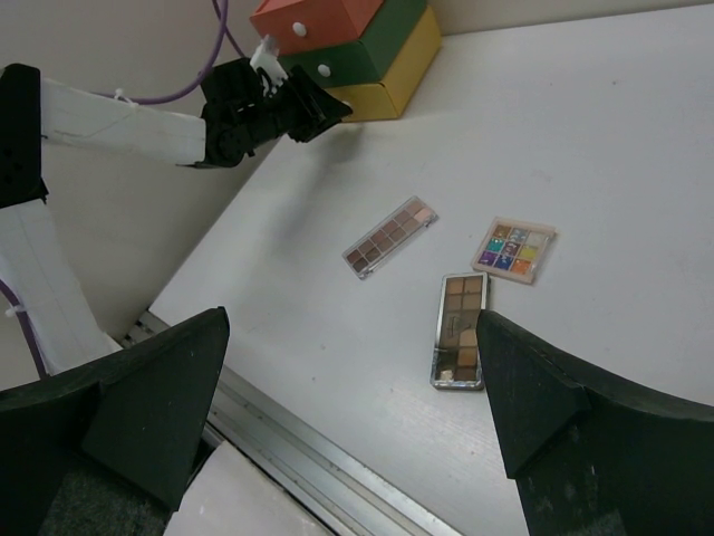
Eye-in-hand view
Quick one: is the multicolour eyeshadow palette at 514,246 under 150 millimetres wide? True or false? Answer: true
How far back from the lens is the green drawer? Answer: approximately 670 millimetres
